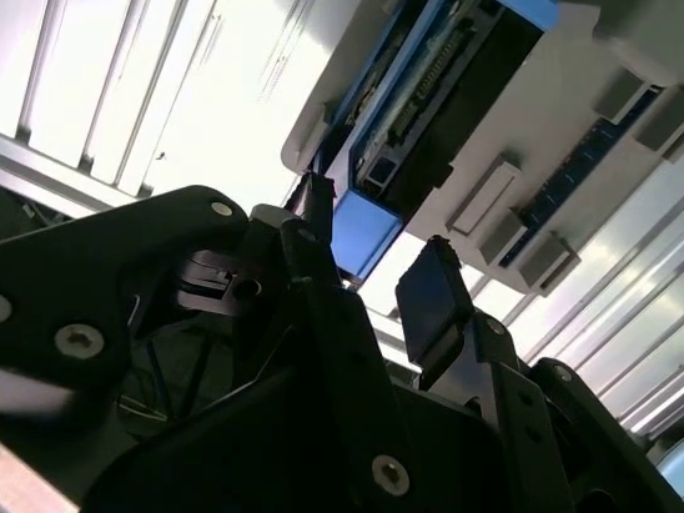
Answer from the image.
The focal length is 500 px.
Depth order question: does the spot at x=38, y=327 come after the spot at x=612, y=425 going away from the camera? Yes or no?
No

Depth to the spot at x=457, y=361, please.
~11.4cm

Does the spot at x=350, y=468 lie beyond 4.1cm of the camera? Yes or no?
Yes

Can you tell how much farther the camera is from the spot at x=355, y=206 than from the spot at x=100, y=220?
~7.4cm

What's the range from the camera to the spot at x=225, y=421?
~6.9cm

What is the true 3D distance from the spot at x=612, y=425 to the spot at x=225, y=421?
~8.3cm

distance from the spot at x=350, y=468 to the spot at x=38, y=327?
~4.4cm

